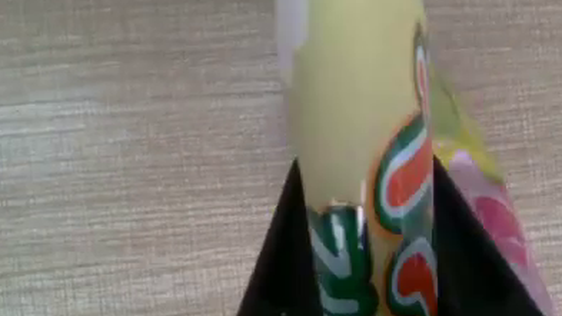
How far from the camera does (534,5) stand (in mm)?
185

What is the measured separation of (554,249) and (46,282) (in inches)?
7.93

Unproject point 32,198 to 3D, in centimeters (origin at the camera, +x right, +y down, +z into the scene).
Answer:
(-9.5, 1.6, 18.5)

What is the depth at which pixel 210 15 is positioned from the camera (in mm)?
187

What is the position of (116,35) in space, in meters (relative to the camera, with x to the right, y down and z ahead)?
(-0.063, -0.047, 0.187)

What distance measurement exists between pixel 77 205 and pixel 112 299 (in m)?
0.039

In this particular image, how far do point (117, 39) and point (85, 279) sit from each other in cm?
9.4

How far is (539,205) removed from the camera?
18.0cm

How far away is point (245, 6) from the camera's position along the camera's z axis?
187 mm

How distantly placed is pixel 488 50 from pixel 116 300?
177 millimetres

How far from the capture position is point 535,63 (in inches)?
7.21

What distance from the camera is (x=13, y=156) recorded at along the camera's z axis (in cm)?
18.6

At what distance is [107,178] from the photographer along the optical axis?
185 mm

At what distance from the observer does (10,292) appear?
0.183 m

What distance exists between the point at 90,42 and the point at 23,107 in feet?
0.117

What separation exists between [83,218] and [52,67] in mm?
59

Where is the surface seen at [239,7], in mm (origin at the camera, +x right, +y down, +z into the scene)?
(-16, -58, 187)

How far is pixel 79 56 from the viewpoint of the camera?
0.187 meters
